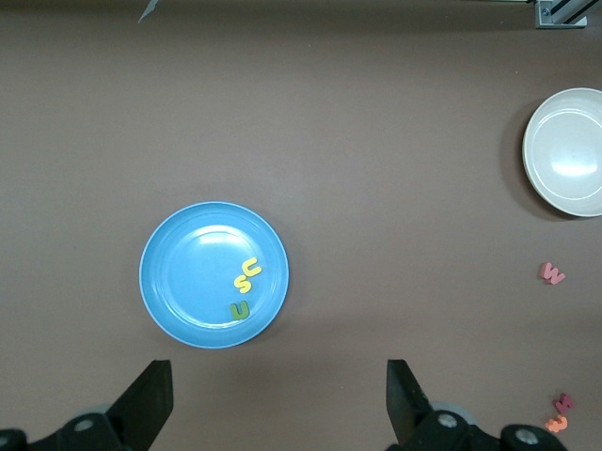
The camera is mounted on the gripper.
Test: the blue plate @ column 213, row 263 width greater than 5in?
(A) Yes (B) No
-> A
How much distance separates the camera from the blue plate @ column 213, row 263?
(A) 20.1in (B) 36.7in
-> A
